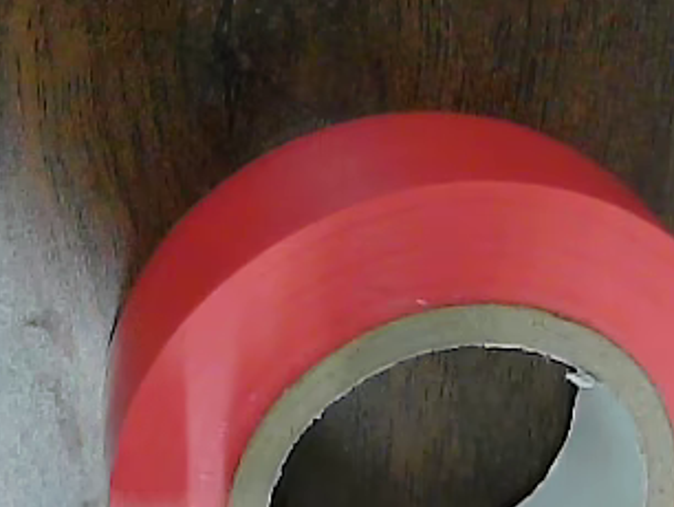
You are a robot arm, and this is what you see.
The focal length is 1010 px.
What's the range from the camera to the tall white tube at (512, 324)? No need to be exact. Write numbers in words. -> not in the image
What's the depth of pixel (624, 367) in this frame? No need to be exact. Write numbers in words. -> ninety-six millimetres
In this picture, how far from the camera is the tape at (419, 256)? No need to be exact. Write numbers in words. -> eighty-nine millimetres
